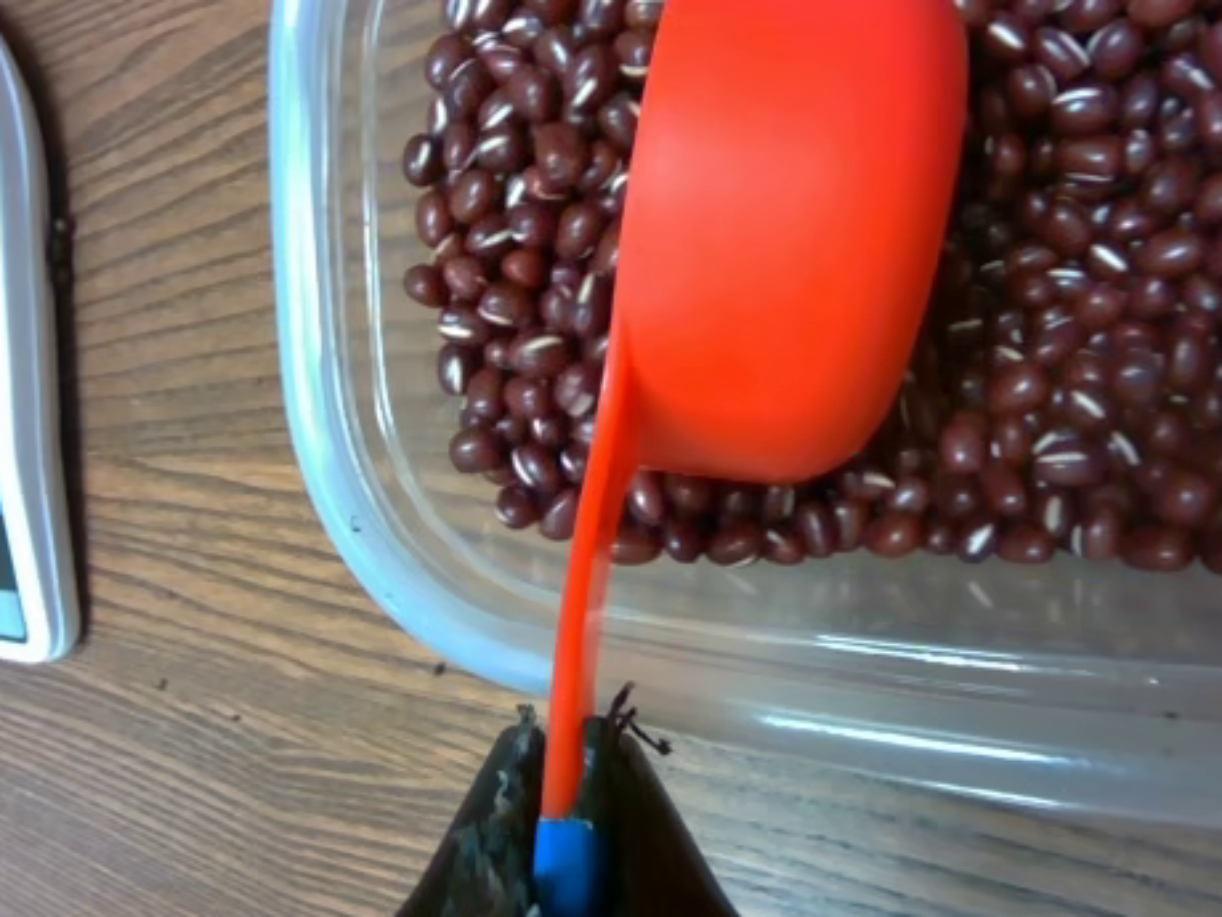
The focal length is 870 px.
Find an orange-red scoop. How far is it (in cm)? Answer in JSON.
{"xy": [800, 115], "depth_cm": 8.4}
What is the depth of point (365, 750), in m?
0.211
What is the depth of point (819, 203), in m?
0.085
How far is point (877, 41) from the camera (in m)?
0.084
